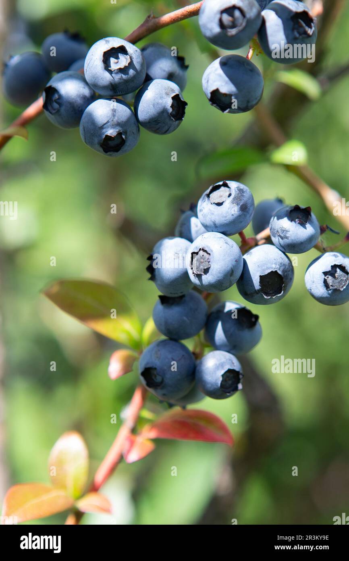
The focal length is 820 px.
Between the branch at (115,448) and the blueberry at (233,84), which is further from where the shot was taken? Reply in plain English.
The branch.
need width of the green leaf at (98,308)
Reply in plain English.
roughly 0.5 inches
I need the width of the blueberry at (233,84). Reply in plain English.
I'd put it at 0.6 inches.
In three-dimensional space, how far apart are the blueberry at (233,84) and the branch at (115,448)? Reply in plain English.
4.0 inches
